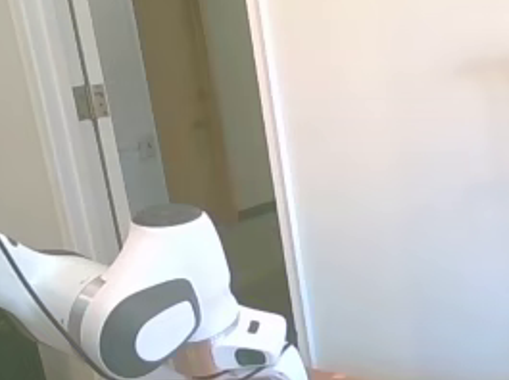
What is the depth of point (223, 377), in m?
0.827
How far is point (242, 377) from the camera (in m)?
0.823
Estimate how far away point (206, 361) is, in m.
0.783
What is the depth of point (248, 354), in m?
0.782
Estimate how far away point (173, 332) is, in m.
0.707
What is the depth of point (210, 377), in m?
0.809
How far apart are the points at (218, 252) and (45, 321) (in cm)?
17.5
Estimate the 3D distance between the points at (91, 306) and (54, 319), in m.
0.052
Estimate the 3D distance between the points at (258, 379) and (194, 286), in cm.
14.4
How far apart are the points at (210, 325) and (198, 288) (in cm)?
4.7
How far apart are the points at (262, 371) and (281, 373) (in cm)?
2.0
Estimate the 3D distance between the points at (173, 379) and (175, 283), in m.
0.171
